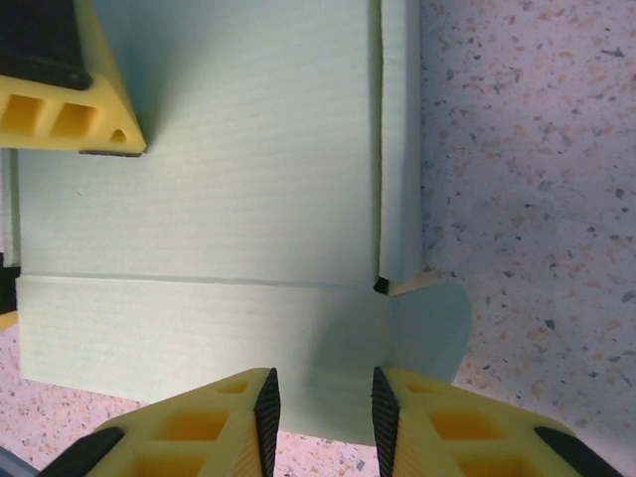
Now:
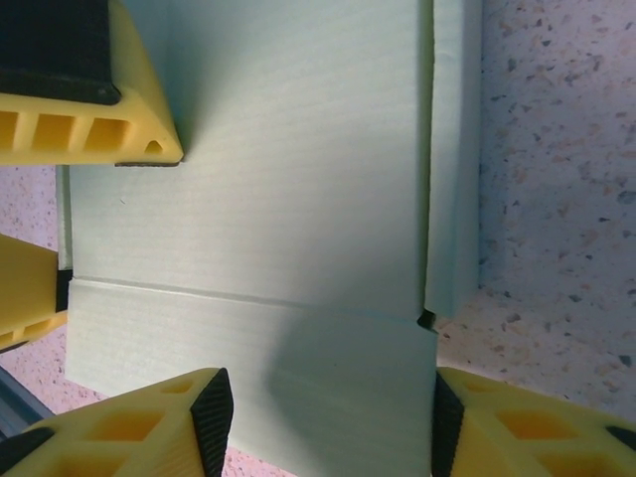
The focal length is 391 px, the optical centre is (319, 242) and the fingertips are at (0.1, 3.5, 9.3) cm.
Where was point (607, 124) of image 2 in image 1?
[528, 126]
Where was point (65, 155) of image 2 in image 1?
[31, 139]
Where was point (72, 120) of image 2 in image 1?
[41, 103]
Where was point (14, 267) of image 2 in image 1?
out of view
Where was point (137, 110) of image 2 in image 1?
[106, 97]
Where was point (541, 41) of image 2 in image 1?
[473, 55]
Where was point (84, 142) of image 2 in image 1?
[51, 127]
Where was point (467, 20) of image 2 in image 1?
[409, 32]
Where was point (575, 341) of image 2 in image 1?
[510, 311]
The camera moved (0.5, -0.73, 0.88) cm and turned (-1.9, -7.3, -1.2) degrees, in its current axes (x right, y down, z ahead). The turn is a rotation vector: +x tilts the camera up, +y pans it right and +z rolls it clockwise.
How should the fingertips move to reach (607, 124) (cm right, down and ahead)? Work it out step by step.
Same point in image 1: (528, 126)
Lens distortion: small
With the camera's turn undone = (528, 126) rotated by (1.9, 7.3, 1.2) degrees = (603, 107)
Disparity in y = 107 - 124 = -17 px
Pixels from centre = 107 - 242 = -135 px
Depth = (focal length * move down - pixels from centre * move ahead) / disparity = (391 * (-0.73) - (-135) * 0.88) / (-17) = (-285.43 - (-118.8)) / (-17) = -166.63 / (-17) = 9.8 cm
Right of the camera = (x - centre x) * depth / focal length = (607 - 319) * 9.8 / 391 = 7.2 cm
Down from the camera = (y - centre y) * depth / focal length = (124 - 242) * 9.8 / 391 = -3.0 cm
From the fingertips = (right, down, depth) - fingertips = (7.2, -3.0, 9.8) - (0.1, 3.5, 9.3) = (7.1, -6.5, 0.5) cm
Would the fingertips close on that exact spot? no
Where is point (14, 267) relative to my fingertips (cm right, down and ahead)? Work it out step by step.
Same point in image 1: out of view, so can't triangulate
Depth by eye ≈ 14.9 cm
Right of the camera ≈ -11.8 cm
Down from the camera ≈ 1.0 cm
From the fingertips = (right, down, depth) - fingertips = (-11.8, 1.0, 14.9) - (0.1, 3.5, 9.3) = (-11.9, -2.5, 5.6) cm
Would the fingertips close on that exact spot? no
